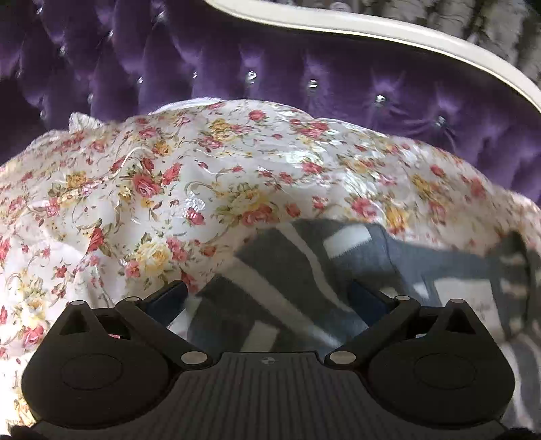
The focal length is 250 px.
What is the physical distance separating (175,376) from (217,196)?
0.154 meters

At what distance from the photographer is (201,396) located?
46mm

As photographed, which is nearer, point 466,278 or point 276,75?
point 466,278

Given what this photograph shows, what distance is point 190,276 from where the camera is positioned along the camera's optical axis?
0.473 ft

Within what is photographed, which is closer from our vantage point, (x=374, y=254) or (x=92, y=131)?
(x=374, y=254)

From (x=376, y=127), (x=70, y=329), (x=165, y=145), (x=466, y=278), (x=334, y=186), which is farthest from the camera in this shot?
(x=376, y=127)

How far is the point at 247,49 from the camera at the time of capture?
294mm

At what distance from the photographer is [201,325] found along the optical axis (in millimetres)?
105

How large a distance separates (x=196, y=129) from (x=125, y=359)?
0.864 ft

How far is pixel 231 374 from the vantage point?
0.179 feet

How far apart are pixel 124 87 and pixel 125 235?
318mm

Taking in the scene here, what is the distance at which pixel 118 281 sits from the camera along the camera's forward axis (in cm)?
13.5

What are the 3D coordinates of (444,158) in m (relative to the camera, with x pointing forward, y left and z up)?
(0.269, -0.239, 0.091)

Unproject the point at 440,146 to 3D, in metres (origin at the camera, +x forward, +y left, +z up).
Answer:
(0.281, -0.244, 0.111)

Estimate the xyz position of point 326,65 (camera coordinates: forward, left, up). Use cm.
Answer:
(28.1, -8.0, 21.4)

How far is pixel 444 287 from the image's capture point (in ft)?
0.454

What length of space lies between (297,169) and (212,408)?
0.688ft

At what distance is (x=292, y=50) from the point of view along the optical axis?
0.283m

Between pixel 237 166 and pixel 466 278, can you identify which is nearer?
pixel 466 278

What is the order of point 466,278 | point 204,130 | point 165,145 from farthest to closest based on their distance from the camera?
point 204,130, point 165,145, point 466,278

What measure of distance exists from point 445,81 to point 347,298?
1.068 feet

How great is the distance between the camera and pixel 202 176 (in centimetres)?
20.8

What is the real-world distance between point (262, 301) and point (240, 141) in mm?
190
